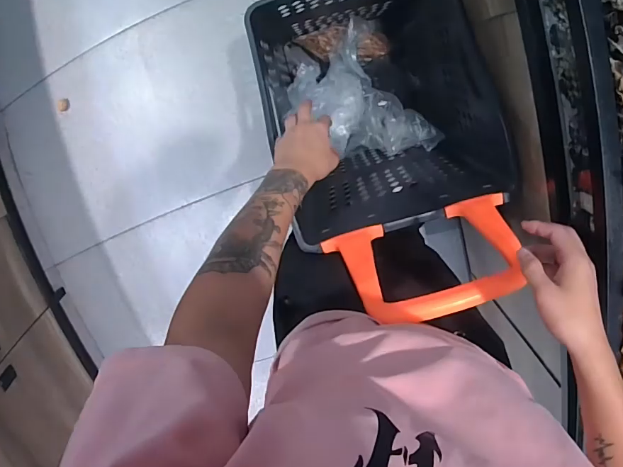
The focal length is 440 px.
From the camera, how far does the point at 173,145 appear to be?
1309mm

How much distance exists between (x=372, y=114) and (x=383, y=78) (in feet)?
0.37

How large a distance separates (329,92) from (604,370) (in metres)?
0.64

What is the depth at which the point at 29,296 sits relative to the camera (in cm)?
129.4

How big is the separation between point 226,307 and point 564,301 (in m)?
0.30

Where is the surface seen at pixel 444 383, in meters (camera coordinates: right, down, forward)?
(0.101, 0.116, 0.310)

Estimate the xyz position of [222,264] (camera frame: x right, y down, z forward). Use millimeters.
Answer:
(-79, 25, 375)

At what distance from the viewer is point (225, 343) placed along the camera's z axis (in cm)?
33.1

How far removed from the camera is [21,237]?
4.675 feet

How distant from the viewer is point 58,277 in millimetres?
1473

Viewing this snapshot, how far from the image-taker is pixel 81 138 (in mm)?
1311

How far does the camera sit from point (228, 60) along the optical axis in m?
1.22

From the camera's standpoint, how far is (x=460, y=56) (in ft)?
2.51

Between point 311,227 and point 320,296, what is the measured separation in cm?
19.8

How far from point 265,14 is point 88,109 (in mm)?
845

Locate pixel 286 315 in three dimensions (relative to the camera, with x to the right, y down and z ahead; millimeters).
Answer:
(-36, 112, 597)

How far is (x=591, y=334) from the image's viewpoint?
0.33 meters

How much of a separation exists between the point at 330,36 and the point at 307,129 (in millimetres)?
576
